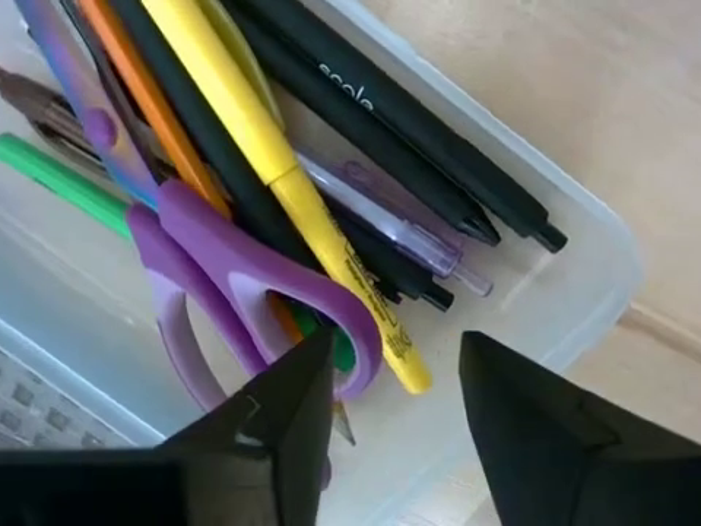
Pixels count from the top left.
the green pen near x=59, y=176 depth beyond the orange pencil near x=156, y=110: 1.0 inches
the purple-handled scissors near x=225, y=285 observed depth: 4.7 inches
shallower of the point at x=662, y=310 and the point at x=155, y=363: The point at x=662, y=310
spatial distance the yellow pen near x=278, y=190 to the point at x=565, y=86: 3.1 inches
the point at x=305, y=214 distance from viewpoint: 4.7 inches
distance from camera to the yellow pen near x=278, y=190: 4.6 inches
